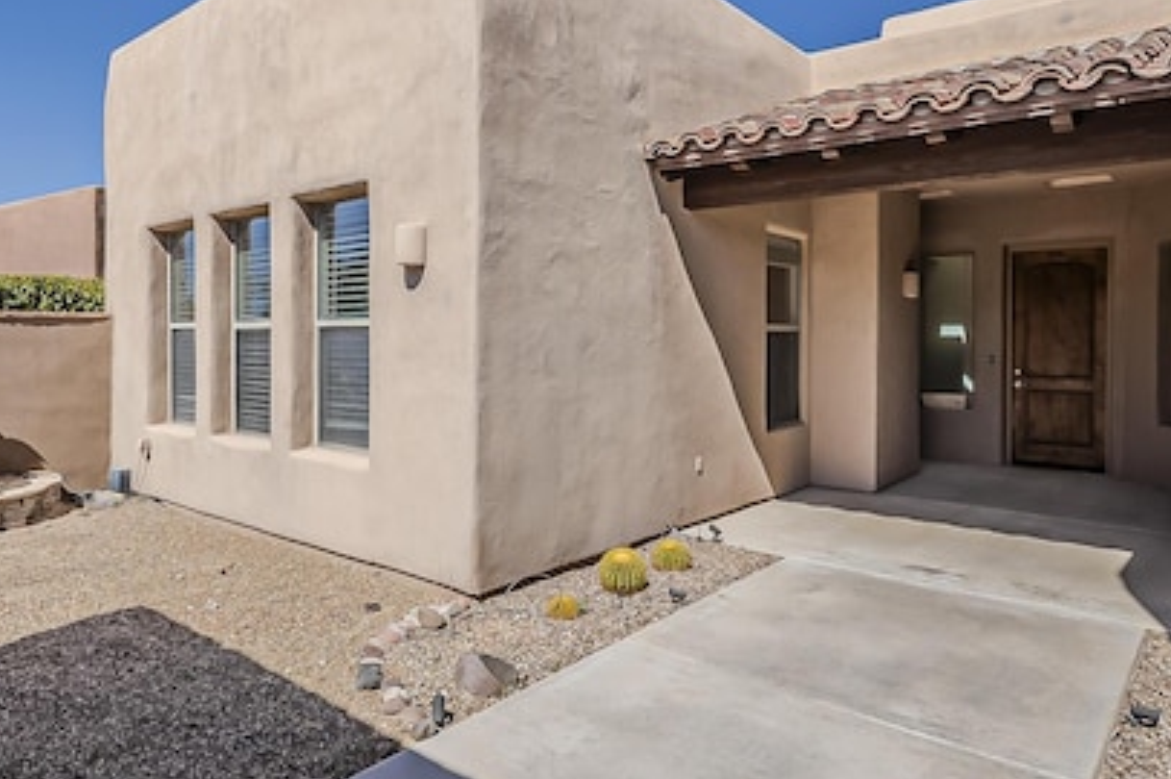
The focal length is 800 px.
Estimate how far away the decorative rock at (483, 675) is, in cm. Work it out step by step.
Endpoints: (454, 675), (519, 675)
Physical span ≈ 36.5 cm
Span in the image = 519 − 454 = 65 px
Depth = focal length × physical span / span in the image = 800 × 36.5 / 65 = 449.2 cm
